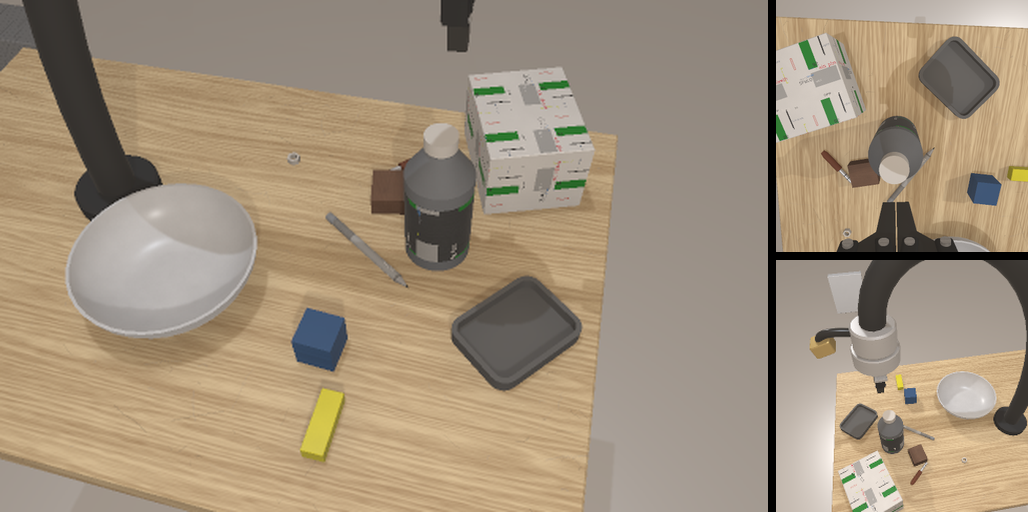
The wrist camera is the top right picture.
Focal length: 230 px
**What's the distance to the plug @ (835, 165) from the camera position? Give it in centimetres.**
Roughly 37.0 centimetres.

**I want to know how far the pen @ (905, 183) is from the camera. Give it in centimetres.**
Roughly 37.8 centimetres.

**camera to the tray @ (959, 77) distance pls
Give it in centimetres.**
Roughly 35.3 centimetres.

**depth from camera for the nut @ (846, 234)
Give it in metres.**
Roughly 0.402 metres.

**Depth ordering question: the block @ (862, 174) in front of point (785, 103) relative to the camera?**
No.

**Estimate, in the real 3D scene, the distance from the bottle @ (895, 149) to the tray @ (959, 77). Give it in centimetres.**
Roughly 17.5 centimetres.

